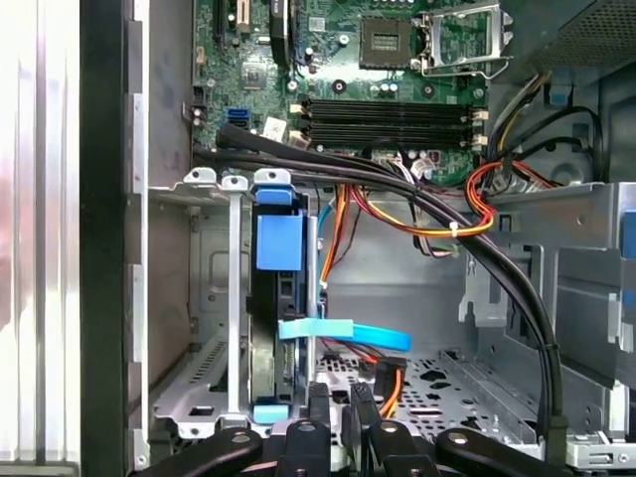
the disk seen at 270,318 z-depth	193 mm
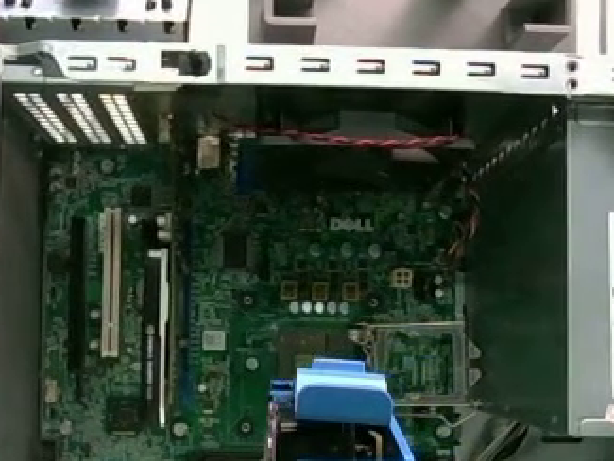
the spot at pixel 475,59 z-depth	308 mm
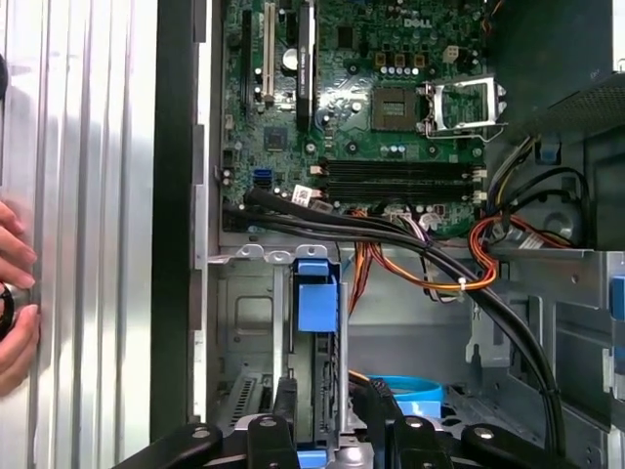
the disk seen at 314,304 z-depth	213 mm
